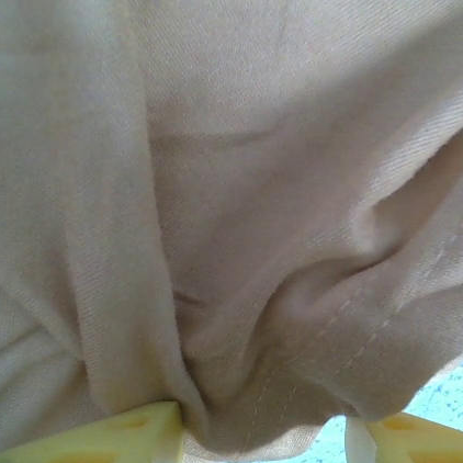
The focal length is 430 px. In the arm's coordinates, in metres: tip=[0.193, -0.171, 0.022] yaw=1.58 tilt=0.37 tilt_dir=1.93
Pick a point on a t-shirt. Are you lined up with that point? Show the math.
T-shirt: pixel (263, 219)
Where the gripper would land: (263, 425)
Gap right in the picture ≈ 0.001 m
Gap up in the picture ≈ 0.045 m
Picture right, in the arm's axes = (cos(yaw), sin(yaw)) = (cos(1.58), sin(1.58)) = (-0.009, 1.000)
Picture up, in the arm's axes = (-sin(yaw), cos(yaw)) = (-1.000, -0.009)
Move = gap right · picture right + gap up · picture up = 0.001 · (-0.009, 1.000) + 0.045 · (-1.000, -0.009) = (-0.045, 0.001) m
Goal = tip + move = (0.193, -0.171) + (-0.045, 0.001) = (0.148, -0.170) m
Distance to move = √((-0.045)² + 0.001²) = 0.045 m
Lined up (within 0.02 m)? 0.045 ≥ 0.02, so no
